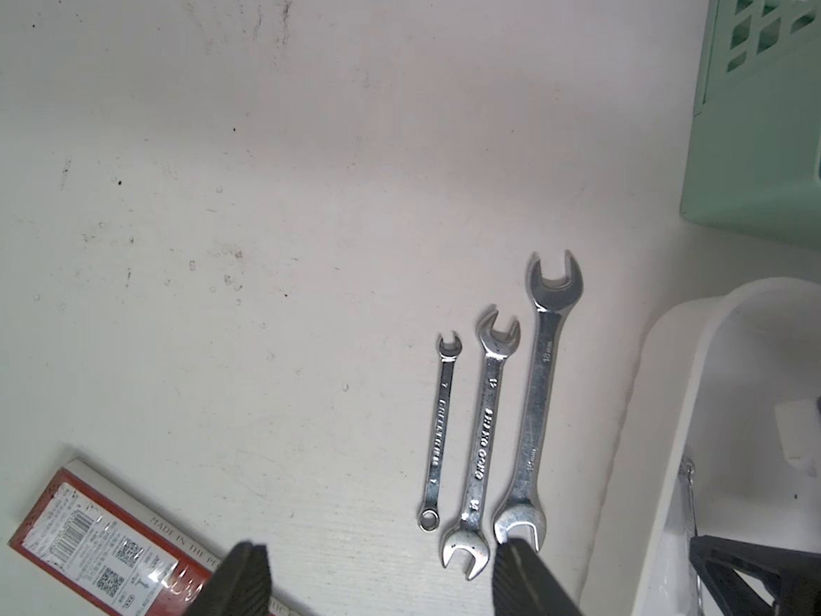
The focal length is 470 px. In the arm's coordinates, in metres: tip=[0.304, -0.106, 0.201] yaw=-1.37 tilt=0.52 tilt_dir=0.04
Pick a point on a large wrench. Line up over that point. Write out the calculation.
Large wrench: pixel (465, 538)
Where the gripper would land: (358, 397)
Gap right in the picture ≈ 0.066 m
Gap up in the picture ≈ -0.082 m
Picture right, in the arm's axes = (cos(yaw), sin(yaw)) = (cos(-1.37), sin(-1.37)) = (0.199, -0.980)
Picture up, in the arm's axes = (-sin(yaw), cos(yaw)) = (0.980, 0.199)
Move = gap right * picture right + gap up * picture up = 0.066 * (0.199, -0.980) + (-0.082) * (0.980, 0.199) = (-0.067, -0.081) m
Goal = tip + move = (0.304, -0.106) + (-0.067, -0.081) = (0.237, -0.187) m
Distance to move = sqrt((-0.067)^2 + (-0.081)^2) = 0.105 m
Already lined up (within 0.02 m)? 0.105 >= 0.02, so no
